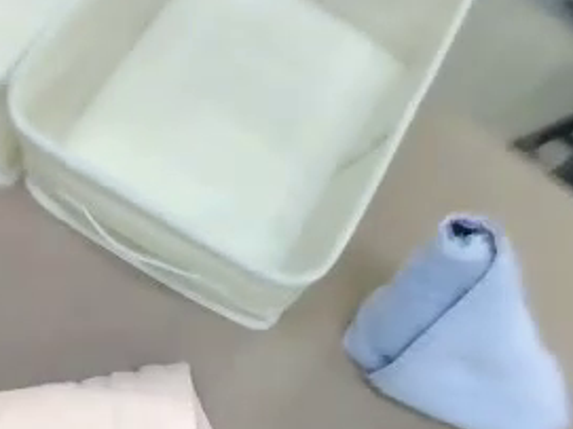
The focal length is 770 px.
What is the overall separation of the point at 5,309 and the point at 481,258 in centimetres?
33.2

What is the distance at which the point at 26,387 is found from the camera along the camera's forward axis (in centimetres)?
51.4

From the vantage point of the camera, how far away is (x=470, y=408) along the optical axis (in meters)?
0.535

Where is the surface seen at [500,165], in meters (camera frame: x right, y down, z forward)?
(0.188, -0.044, 0.661)

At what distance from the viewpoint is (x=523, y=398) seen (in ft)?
1.757

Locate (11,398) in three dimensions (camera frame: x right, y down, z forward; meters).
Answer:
(-0.174, 0.115, 0.456)

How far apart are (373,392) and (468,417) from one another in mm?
76

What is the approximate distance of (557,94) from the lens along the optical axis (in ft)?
6.133

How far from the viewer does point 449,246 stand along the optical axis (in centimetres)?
41.7

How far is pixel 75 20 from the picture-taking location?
46.1 centimetres

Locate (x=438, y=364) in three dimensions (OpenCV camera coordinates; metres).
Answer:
(0.102, 0.099, 0.499)

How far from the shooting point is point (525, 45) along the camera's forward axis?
1.890 meters

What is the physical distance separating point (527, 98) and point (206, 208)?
57.15 inches

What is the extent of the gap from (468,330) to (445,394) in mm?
78

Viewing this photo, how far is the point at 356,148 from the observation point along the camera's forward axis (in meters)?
0.598

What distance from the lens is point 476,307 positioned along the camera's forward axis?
45.2 centimetres
